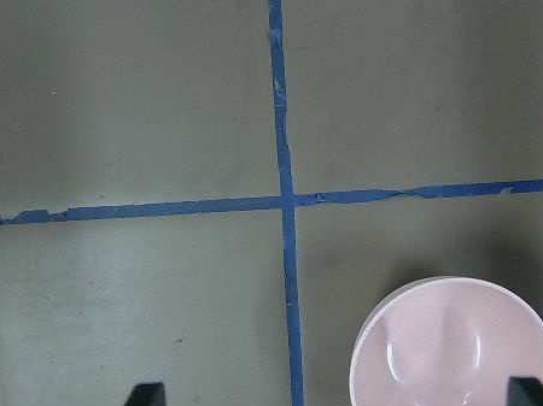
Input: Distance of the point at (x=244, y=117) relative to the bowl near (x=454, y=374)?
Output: about 27.1 centimetres
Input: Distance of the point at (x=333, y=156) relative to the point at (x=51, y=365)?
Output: about 28.5 centimetres
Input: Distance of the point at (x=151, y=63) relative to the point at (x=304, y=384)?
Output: about 28.8 centimetres
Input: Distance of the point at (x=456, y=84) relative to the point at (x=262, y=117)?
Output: about 15.6 centimetres
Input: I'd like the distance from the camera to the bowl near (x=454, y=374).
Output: about 45.8 centimetres
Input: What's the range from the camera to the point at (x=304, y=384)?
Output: about 46.6 centimetres
